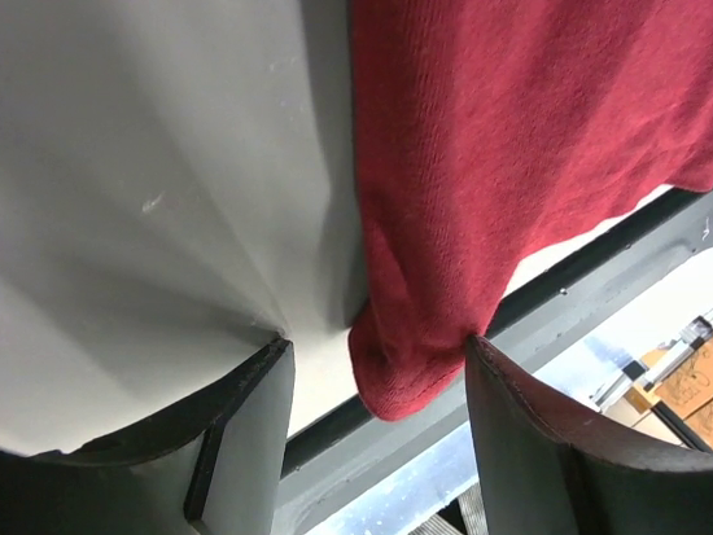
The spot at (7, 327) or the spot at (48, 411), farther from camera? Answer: spot at (48, 411)
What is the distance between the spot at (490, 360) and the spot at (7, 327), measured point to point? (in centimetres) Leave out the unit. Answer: 9.9
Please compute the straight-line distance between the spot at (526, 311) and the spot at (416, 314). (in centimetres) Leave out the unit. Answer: 16.0
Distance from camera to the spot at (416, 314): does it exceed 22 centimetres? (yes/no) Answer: No
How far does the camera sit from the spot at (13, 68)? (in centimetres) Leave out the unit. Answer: 6.4
